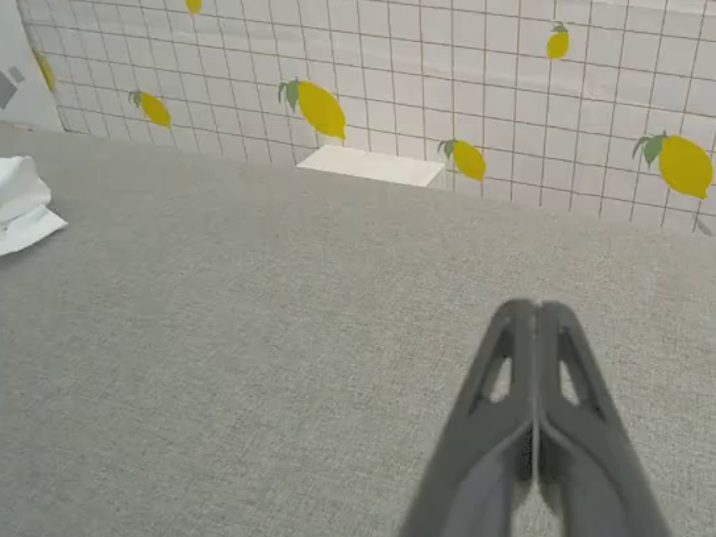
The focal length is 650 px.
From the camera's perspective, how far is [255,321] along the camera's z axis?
1.211 ft

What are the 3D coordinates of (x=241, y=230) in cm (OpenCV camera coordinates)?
(-7.3, -2.5, 45.6)

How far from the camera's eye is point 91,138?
636mm

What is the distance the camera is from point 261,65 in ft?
3.62

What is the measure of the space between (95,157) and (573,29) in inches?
23.73

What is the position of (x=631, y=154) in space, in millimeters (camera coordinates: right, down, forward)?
(396, -167, 888)

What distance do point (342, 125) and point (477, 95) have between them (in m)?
0.24

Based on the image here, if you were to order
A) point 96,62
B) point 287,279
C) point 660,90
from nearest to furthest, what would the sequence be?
point 287,279, point 660,90, point 96,62

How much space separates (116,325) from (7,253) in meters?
0.12

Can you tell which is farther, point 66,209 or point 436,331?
point 66,209

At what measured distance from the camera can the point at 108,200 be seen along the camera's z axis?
512mm

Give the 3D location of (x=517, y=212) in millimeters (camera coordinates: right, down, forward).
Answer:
(117, -41, 466)

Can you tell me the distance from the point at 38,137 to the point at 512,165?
0.62 m

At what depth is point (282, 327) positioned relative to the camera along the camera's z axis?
36.5cm

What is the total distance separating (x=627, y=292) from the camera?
0.37m

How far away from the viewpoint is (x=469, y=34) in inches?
35.90

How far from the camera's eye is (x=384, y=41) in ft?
3.22

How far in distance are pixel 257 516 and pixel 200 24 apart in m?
1.00

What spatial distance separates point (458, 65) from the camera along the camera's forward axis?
0.94 m

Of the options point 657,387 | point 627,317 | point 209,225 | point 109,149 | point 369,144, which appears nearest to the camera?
point 657,387

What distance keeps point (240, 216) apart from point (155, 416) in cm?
18.7

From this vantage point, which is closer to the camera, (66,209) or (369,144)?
(66,209)

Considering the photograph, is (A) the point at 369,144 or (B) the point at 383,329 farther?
(A) the point at 369,144
